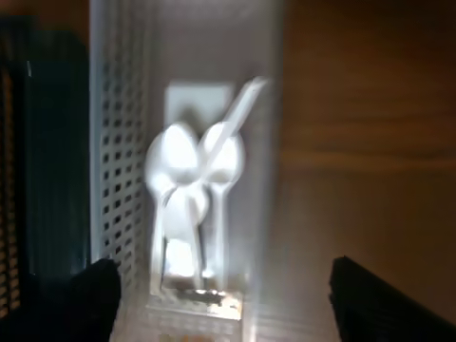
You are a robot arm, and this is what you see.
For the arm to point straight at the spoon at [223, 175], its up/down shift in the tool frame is 5.4 cm down.
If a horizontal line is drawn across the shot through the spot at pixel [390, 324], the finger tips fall above it.
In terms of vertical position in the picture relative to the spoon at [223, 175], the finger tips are further down.
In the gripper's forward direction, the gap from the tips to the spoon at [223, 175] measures 19.0 cm.
